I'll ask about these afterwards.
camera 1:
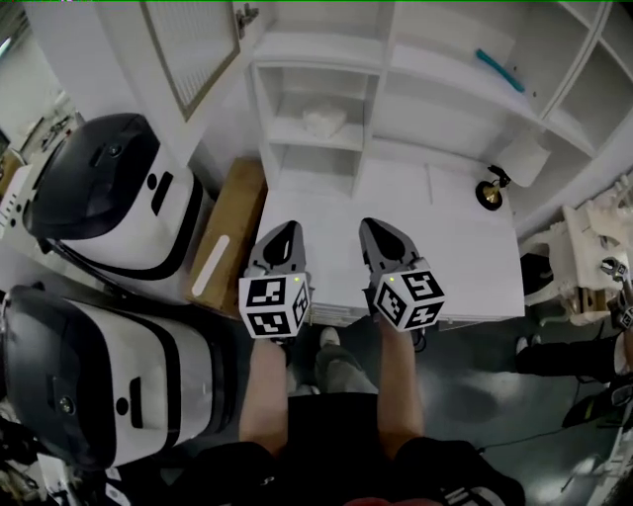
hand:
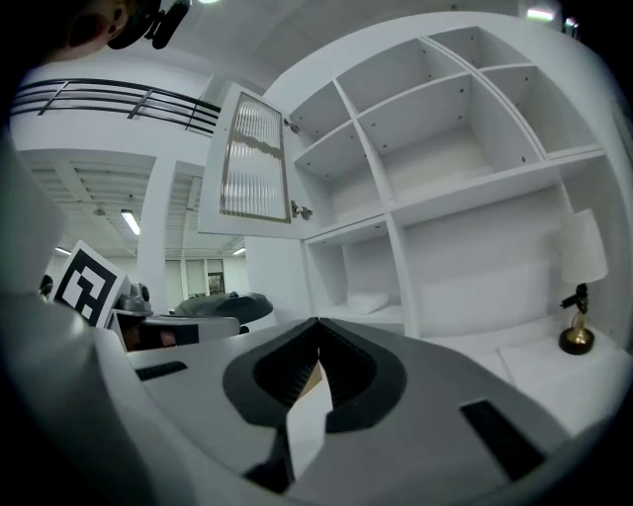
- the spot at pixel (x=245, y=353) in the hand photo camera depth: 5.9 centimeters.
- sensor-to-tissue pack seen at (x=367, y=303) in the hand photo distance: 38.1 centimeters.
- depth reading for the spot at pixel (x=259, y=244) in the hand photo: 126.0 centimeters.
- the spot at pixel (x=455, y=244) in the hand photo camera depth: 39.8 centimeters.
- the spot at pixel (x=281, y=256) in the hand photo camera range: 104.2 centimeters.
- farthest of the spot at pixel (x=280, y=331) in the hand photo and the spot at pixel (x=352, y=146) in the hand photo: The spot at pixel (x=352, y=146) in the hand photo.
